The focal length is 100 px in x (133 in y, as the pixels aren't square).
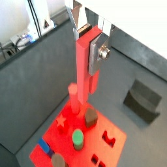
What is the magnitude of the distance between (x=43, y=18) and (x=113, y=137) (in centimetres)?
54.8

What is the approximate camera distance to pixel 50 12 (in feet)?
2.824

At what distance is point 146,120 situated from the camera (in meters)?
0.412

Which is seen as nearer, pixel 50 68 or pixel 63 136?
pixel 63 136

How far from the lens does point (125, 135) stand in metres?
0.348

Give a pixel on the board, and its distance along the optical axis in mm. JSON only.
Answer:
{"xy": [112, 151], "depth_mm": 325}

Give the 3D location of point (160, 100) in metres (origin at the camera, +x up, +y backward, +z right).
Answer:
(-0.053, -0.435, 0.338)

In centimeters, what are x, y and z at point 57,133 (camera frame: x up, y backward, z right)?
(-12.9, -35.6, -8.3)

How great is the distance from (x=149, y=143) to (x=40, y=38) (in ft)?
1.729

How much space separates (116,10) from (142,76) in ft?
1.800

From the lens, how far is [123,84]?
1.683 feet

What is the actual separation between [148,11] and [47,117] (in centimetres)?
44.2

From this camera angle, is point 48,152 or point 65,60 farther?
point 65,60

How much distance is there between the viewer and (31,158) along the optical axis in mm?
320

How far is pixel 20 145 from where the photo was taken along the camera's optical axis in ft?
1.235

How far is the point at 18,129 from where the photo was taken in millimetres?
372

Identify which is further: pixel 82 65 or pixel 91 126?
pixel 91 126

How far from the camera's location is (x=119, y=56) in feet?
2.007
